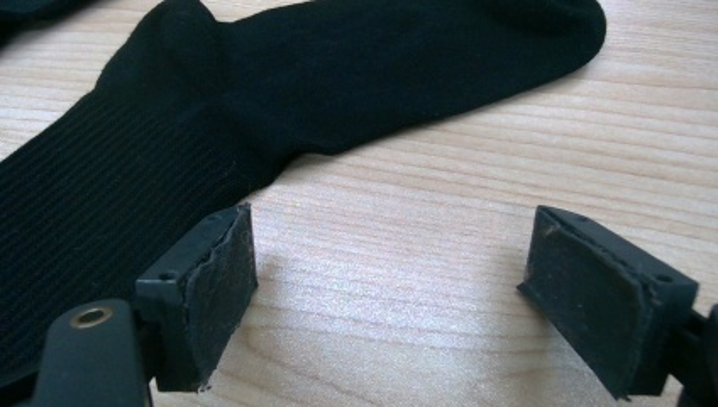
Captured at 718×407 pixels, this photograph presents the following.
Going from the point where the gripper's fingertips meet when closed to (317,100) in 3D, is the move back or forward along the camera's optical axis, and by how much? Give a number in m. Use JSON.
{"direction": "forward", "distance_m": 0.020}

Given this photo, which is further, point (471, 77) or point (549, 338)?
point (471, 77)

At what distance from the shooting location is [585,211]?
4.40 inches

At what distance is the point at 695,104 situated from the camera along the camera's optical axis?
0.133m

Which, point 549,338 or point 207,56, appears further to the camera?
point 207,56

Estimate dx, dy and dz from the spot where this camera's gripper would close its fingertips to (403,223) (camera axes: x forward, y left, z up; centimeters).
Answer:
(-0.2, -0.5, 0.1)

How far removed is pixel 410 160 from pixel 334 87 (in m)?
0.040

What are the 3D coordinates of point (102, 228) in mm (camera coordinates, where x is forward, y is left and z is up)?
(107, 75, -7)

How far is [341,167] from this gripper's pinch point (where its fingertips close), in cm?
2.5

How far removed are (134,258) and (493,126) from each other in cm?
11.8

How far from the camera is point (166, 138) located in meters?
0.122

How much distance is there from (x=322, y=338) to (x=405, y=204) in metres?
0.046

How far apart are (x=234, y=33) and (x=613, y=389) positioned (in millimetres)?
161

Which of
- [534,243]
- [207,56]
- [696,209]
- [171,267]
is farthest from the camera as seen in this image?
[207,56]

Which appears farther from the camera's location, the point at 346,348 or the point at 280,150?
the point at 280,150

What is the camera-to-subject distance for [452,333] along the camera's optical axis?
0.095 metres

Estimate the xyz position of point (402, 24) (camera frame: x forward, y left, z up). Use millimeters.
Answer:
(149, -18, 73)

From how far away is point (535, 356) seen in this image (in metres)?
0.092

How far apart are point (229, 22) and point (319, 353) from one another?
135mm

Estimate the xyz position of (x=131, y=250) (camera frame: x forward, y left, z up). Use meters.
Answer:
(0.098, 0.061, -0.013)

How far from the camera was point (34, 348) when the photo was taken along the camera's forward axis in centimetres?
8.1

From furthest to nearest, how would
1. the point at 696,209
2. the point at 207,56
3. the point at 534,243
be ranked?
1. the point at 207,56
2. the point at 696,209
3. the point at 534,243

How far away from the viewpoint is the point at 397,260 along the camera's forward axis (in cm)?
10.5

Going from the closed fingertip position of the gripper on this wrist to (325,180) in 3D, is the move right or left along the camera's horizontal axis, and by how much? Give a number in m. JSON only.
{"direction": "left", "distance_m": 0.019}

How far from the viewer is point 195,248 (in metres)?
0.068

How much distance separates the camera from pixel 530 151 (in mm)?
123

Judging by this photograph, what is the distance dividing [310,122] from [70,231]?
8.0 centimetres
